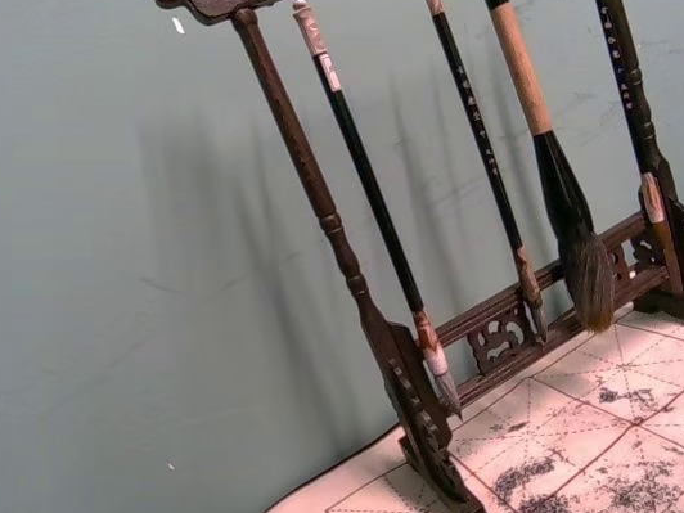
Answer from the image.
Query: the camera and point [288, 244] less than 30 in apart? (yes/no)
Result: Yes.
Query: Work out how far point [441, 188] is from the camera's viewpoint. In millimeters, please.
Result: Around 430 mm.
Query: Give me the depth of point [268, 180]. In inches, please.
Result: Around 14.9 in.
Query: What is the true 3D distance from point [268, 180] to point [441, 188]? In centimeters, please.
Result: Around 14.9 cm.
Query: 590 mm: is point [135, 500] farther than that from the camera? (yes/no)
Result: No.
